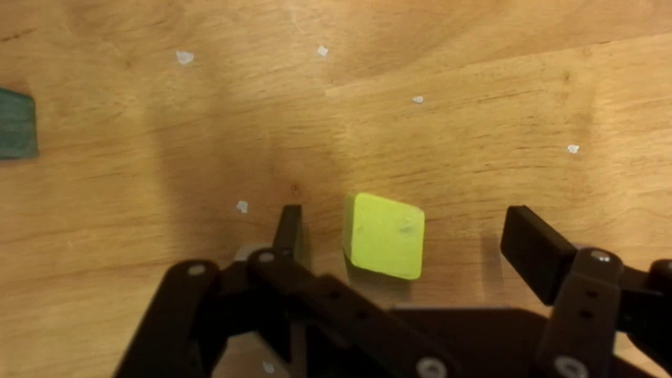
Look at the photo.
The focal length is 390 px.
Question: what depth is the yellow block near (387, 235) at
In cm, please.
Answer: 17.1 centimetres

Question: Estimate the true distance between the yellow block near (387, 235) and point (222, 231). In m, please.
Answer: 0.081 metres

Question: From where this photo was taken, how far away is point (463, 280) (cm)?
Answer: 19.8 centimetres

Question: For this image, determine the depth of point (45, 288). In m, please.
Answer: 0.185 metres

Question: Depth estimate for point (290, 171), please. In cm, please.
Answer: 19.1 centimetres

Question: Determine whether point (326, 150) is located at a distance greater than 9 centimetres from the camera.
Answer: Yes

